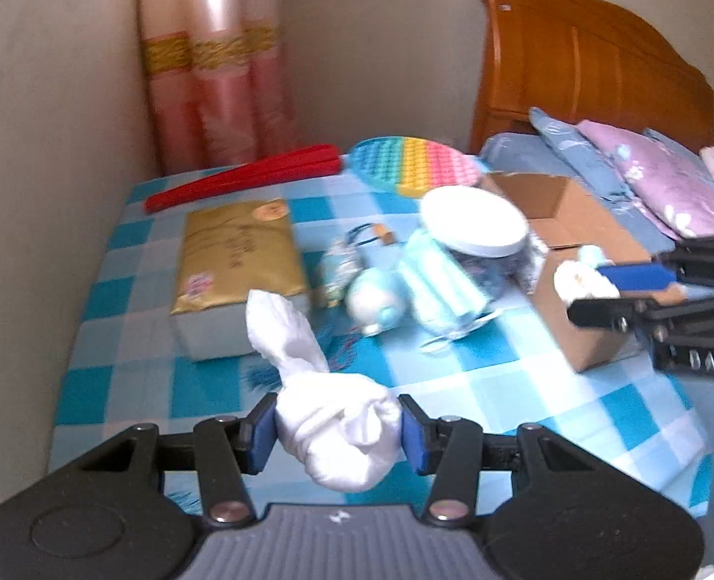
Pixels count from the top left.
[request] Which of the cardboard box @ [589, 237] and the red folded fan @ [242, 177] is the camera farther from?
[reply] The red folded fan is the farther one.
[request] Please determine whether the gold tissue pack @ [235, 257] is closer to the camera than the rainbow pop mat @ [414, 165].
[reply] yes
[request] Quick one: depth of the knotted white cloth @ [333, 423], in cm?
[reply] 12 centimetres or so.
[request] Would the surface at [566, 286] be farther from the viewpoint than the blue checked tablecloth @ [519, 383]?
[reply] no
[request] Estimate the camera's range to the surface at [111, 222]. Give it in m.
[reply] The depth is 0.39 metres.
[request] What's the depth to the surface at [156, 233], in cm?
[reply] 39 centimetres from the camera.
